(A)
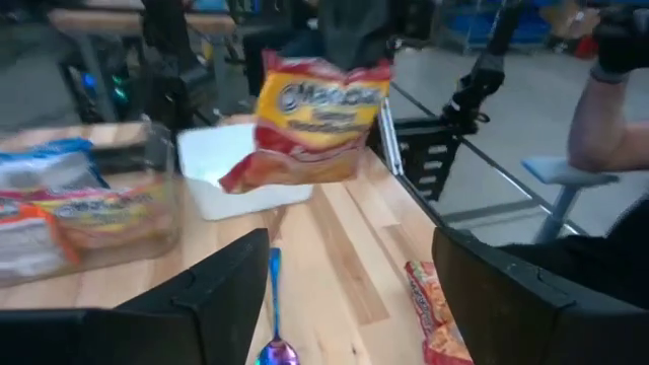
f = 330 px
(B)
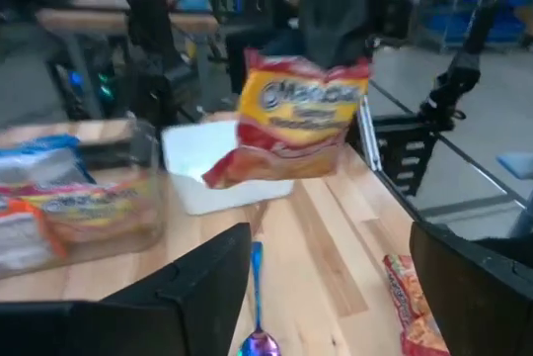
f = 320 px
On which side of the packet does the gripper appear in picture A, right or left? Right.
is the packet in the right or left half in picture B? Left.
